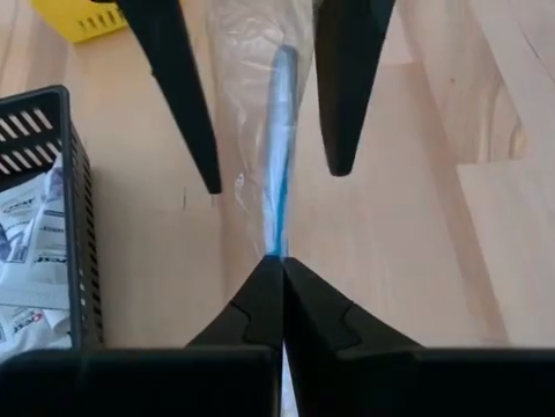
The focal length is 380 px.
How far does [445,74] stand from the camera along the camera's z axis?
9.94 inches

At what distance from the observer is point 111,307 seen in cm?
19.3

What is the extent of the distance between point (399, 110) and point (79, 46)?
234 mm

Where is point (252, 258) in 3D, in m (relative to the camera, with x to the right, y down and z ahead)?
(-0.014, 0.028, 0.204)

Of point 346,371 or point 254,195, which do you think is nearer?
point 346,371

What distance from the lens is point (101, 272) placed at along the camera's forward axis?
0.200m

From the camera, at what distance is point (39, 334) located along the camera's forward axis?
0.179m

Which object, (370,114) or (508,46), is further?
(508,46)

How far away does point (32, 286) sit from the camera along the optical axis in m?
0.176

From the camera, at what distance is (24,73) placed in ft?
0.852

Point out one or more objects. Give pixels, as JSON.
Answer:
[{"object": "wrapped toothbrush", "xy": [274, 162]}]

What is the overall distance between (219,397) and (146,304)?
174 millimetres

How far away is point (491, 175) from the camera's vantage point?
0.223m

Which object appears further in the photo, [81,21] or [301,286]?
[81,21]

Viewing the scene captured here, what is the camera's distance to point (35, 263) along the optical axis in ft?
0.559

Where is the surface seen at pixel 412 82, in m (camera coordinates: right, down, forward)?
(0.087, -0.081, 0.250)

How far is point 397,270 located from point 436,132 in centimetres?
9.2
